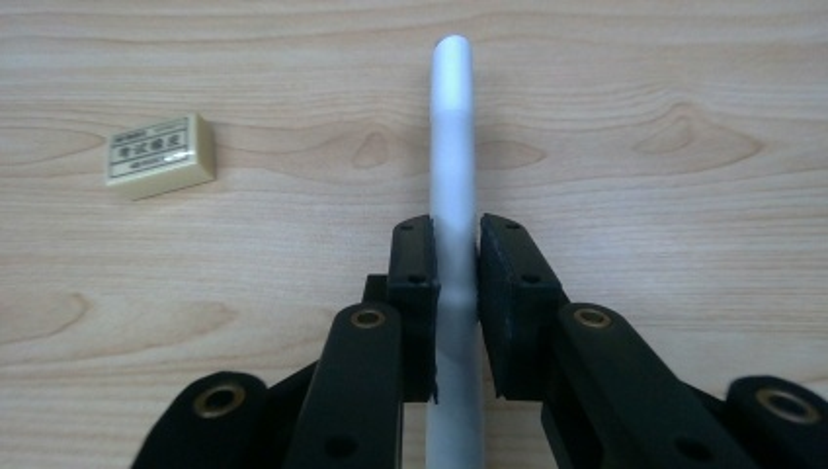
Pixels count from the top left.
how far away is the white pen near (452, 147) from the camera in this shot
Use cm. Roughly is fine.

It's about 11 cm away.

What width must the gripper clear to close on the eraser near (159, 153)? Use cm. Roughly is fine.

Maybe 2 cm.

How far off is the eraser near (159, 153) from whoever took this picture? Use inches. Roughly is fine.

I'd estimate 6 in.

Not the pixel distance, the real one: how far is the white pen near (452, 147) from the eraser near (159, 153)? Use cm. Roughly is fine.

Looks like 10 cm.

